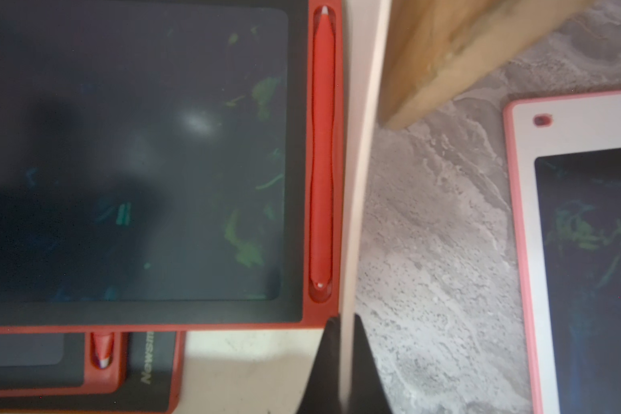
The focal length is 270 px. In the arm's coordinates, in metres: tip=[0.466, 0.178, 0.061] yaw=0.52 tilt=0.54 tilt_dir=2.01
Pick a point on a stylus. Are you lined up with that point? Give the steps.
Stylus: at (322, 198)
Going straight down, the gripper lands at: (339, 308)
Offset right in the picture ≈ -0.008 m
Offset up in the picture ≈ 0.044 m
Picture right, in the arm's axes = (cos(yaw), sin(yaw)) = (cos(0.52), sin(0.52)) = (0.868, 0.497)
Picture up, in the arm's axes = (-sin(yaw), cos(yaw)) = (-0.497, 0.868)
Move = offset right × picture right + offset up × picture up = -0.008 × (0.868, 0.497) + 0.044 × (-0.497, 0.868) = (-0.029, 0.034) m
New position = tip + move = (0.466, 0.178) + (-0.029, 0.034) = (0.437, 0.212) m
Distance to move = √((-0.029)² + 0.034²) = 0.045 m
Lined up (within 0.02 m)? 0.045 ≥ 0.02, so no
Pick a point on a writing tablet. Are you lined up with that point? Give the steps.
Writing tablet: at (136, 157)
Going straight down, the gripper lands at: (339, 308)
Offset right in the picture ≈ -0.086 m
Offset up in the picture ≈ 0.059 m
Picture right, in the arm's axes = (cos(yaw), sin(yaw)) = (cos(0.52), sin(0.52)) = (0.868, 0.497)
Picture up, in the arm's axes = (-sin(yaw), cos(yaw)) = (-0.497, 0.868)
Move = offset right × picture right + offset up × picture up = -0.086 × (0.868, 0.497) + 0.059 × (-0.497, 0.868) = (-0.104, 0.008) m
New position = tip + move = (0.466, 0.178) + (-0.104, 0.008) = (0.362, 0.186) m
Distance to move = √((-0.104)² + 0.008²) = 0.104 m
Lined up (within 0.02 m)? 0.104 ≥ 0.02, so no
